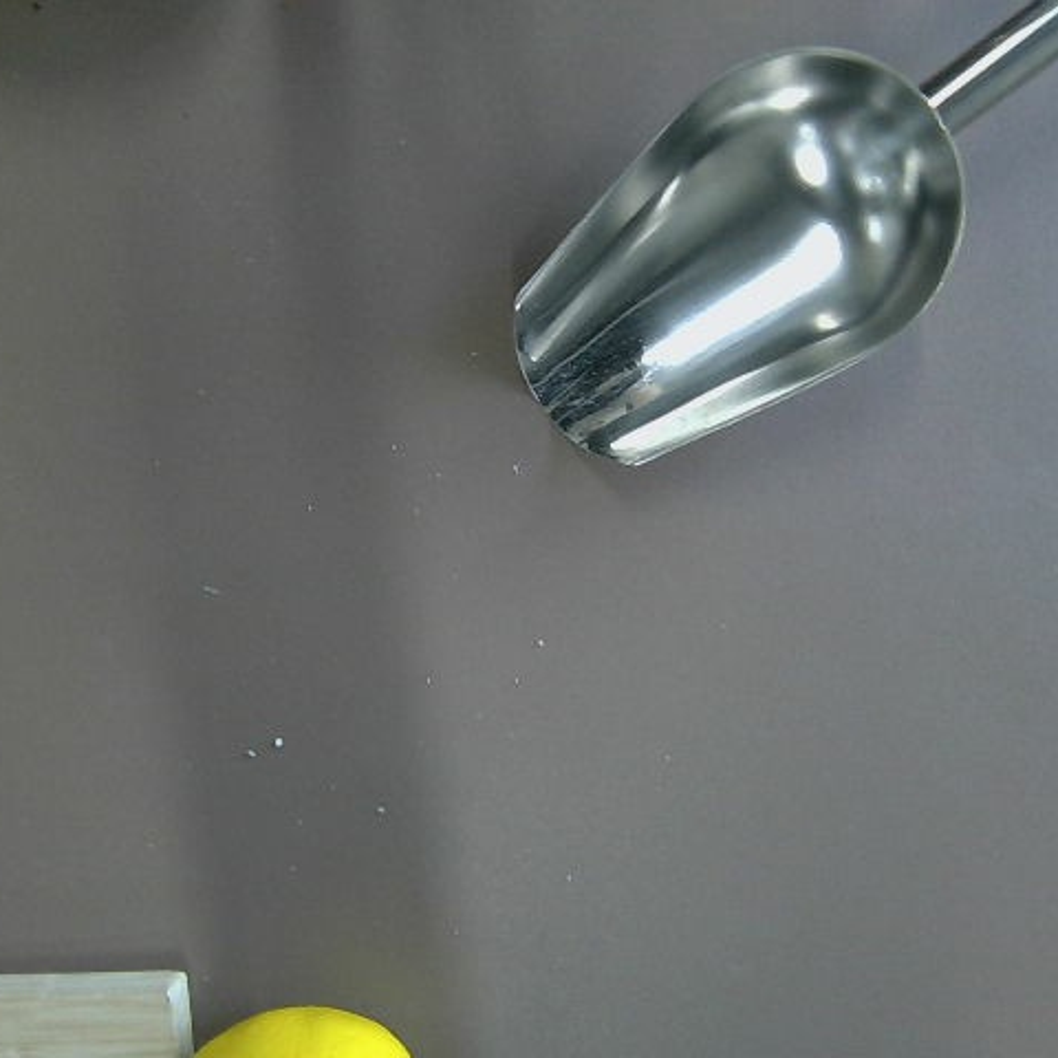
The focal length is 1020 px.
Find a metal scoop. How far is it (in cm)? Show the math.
Position in the image: (750, 254)
Edge pixels: (715, 87), (929, 300)
Size in the image = √((929 − 715)² + (300 − 87)²) = 302 px
True size ≈ 9.8 cm
Depth = focal length × true size / size in the image = 1020 × 9.8 / 302 = 33.1 cm
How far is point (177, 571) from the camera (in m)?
0.372
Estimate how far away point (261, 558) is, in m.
0.370
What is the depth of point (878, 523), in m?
0.362
